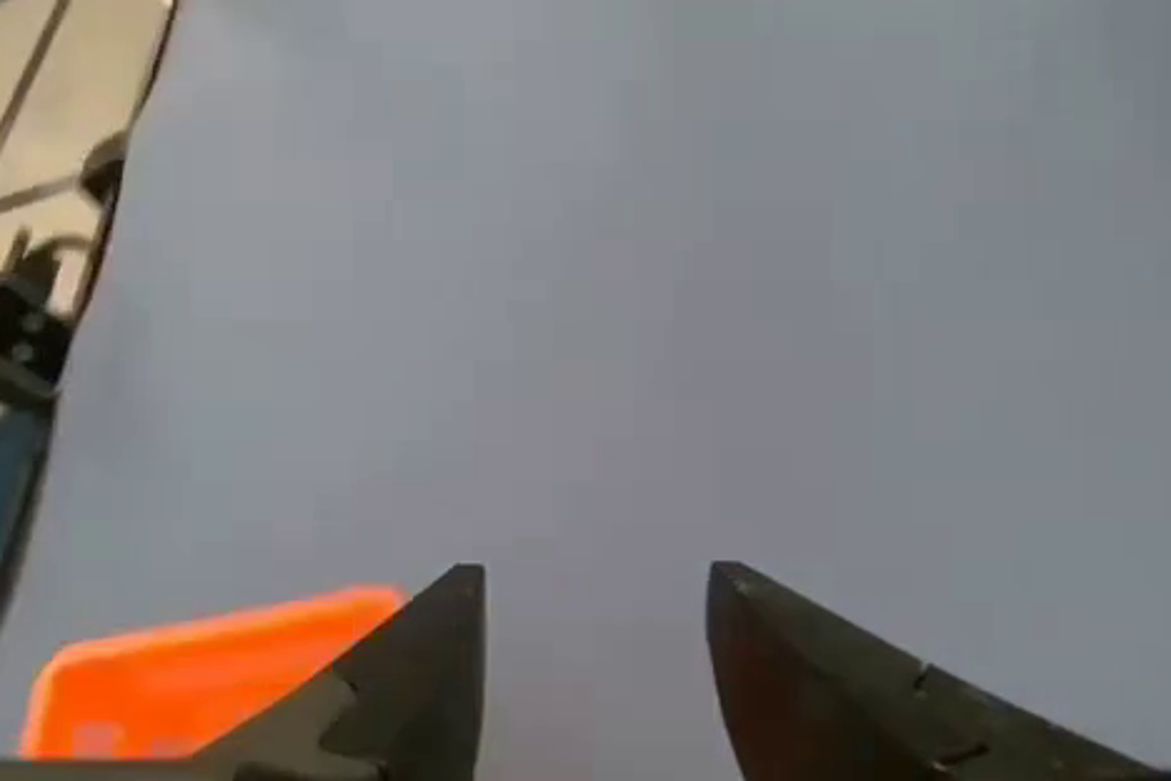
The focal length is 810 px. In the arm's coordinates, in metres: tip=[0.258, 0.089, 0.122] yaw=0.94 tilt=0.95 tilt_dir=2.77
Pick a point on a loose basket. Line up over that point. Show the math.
Loose basket: pixel (191, 662)
Spot straight below the gripper: (724, 766)
Offset right in the picture ≈ -0.153 m
Offset up in the picture ≈ 0.033 m
Picture right, in the arm's axes = (cos(yaw), sin(yaw)) = (cos(0.94), sin(0.94)) = (0.590, 0.808)
Picture up, in the arm's axes = (-sin(yaw), cos(yaw)) = (-0.808, 0.590)
Move = offset right × picture right + offset up × picture up = -0.153 × (0.590, 0.808) + 0.033 × (-0.808, 0.590) = (-0.117, -0.104) m
Target = tip + move = (0.258, 0.089) + (-0.117, -0.104) = (0.141, -0.015) m
Length of the move = √((-0.117)² + (-0.104)²) = 0.157 m
Lined up to begin with (within 0.02 m)? 0.157 ≥ 0.02, so no
